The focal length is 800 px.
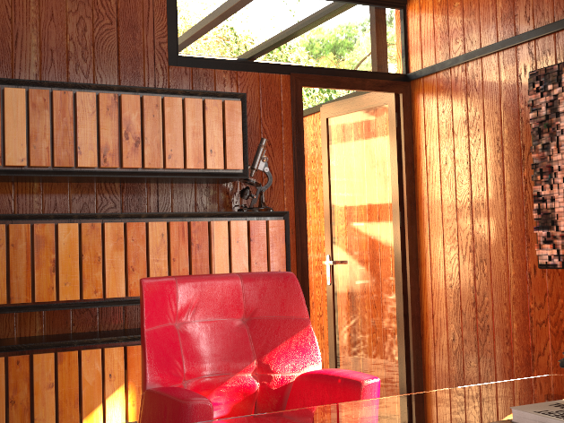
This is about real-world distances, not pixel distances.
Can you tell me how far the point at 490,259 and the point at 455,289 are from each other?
0.31m

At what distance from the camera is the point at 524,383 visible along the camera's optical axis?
224 cm

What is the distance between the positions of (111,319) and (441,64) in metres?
2.10

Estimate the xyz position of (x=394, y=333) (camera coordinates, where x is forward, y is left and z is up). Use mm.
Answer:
(4443, -630, -682)

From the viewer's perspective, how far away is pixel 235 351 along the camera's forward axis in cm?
267

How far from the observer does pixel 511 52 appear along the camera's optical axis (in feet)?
12.1

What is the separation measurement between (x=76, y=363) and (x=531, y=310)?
2.00 meters

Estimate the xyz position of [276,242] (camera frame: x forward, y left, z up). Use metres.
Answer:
(3.63, 0.02, -0.14)

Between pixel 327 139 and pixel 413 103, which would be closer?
pixel 413 103

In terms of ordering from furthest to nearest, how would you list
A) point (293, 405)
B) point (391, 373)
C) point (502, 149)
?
point (391, 373), point (502, 149), point (293, 405)

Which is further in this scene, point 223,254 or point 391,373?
point 391,373

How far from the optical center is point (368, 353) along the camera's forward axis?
4.62 m

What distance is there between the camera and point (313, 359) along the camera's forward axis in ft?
8.52

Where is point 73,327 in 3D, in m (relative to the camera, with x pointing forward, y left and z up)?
(3.51, 0.92, -0.51)

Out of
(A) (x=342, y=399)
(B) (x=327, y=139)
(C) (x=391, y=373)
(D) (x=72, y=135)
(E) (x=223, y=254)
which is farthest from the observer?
(B) (x=327, y=139)

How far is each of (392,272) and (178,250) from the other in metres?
1.50

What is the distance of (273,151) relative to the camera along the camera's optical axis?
400 centimetres

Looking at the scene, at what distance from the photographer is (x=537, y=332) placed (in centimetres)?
357

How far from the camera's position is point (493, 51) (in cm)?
378

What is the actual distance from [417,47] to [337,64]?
1.54 feet

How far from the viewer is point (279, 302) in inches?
106

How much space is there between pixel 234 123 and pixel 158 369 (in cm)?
148

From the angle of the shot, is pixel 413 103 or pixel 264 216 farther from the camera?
pixel 413 103
